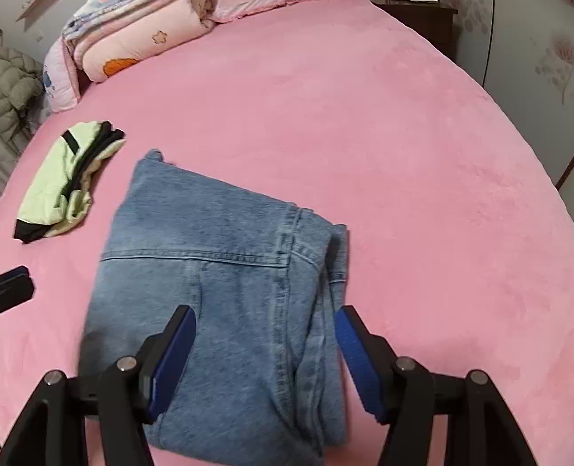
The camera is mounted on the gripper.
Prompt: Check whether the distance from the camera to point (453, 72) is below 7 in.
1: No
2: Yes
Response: 1

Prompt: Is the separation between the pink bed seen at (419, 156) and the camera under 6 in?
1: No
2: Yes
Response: 1

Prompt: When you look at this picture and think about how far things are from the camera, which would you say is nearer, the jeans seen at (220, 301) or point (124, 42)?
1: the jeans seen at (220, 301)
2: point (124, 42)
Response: 1

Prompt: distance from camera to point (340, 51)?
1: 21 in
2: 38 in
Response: 1

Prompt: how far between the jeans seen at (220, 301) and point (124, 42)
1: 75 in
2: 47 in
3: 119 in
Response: 2

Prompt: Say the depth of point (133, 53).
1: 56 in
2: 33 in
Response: 2

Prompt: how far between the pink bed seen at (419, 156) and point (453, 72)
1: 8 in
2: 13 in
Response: 2

